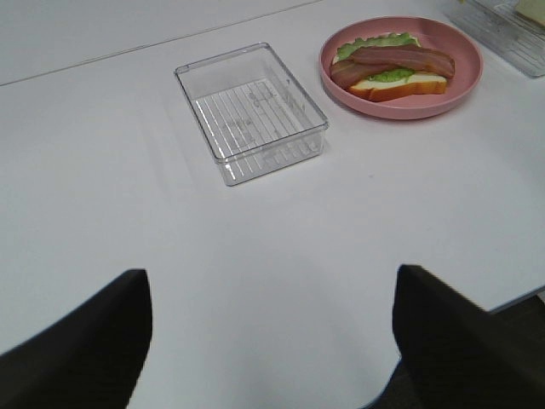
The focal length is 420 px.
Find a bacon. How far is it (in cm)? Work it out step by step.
Location: (410, 55)
Endpoints: (356, 49), (454, 65)
Size in the image = √((454 - 356)² + (65 - 49)²) = 99 px
True size ≈ 12.9 cm
Depth = focal length · true size / size in the image = 420 · 12.9 / 99 = 54.7 cm
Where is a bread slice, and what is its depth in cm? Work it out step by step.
Location: (421, 83)
Endpoints: (351, 93), (447, 80)
Size in the image = √((447 - 351)² + (93 - 80)²) = 97 px
True size ≈ 12.0 cm
Depth = focal length · true size / size in the image = 420 · 12.0 / 97 = 52.0 cm
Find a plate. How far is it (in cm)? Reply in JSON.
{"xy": [434, 34], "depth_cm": 60.5}
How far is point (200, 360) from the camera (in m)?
0.352
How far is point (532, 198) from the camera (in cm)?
43.7
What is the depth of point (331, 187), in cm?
46.4
